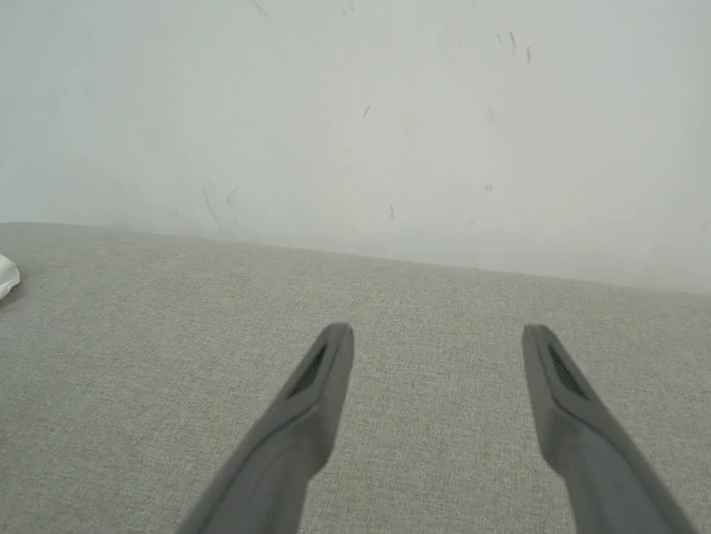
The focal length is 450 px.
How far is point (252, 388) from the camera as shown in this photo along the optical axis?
305 millimetres

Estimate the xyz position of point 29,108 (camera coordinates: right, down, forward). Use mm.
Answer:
(-443, -217, 697)

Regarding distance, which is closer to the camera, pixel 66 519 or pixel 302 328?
pixel 66 519

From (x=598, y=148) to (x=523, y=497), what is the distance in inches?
16.10

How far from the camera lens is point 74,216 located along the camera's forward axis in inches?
30.69

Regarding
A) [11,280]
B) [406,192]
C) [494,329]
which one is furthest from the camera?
[406,192]

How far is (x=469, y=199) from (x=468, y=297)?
0.20 m

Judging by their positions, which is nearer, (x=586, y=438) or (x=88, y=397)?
(x=586, y=438)

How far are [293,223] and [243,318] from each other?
0.992 feet

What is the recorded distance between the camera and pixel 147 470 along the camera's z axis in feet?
0.85

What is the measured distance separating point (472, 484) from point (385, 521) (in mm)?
50

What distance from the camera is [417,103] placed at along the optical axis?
520mm

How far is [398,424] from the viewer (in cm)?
27.1

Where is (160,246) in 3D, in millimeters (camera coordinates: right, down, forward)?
(-203, -21, 522)

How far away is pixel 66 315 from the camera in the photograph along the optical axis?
0.40m

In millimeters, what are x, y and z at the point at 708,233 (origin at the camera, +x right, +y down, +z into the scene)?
(427, -43, 482)

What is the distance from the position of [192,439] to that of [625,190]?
501 millimetres

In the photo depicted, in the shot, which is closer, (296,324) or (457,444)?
(457,444)

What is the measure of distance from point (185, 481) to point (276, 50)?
1.514 feet

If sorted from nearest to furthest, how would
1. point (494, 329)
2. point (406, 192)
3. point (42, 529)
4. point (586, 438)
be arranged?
point (586, 438) < point (42, 529) < point (494, 329) < point (406, 192)

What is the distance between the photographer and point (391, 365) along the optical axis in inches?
12.45

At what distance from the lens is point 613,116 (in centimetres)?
45.7

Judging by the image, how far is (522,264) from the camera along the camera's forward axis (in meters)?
0.58
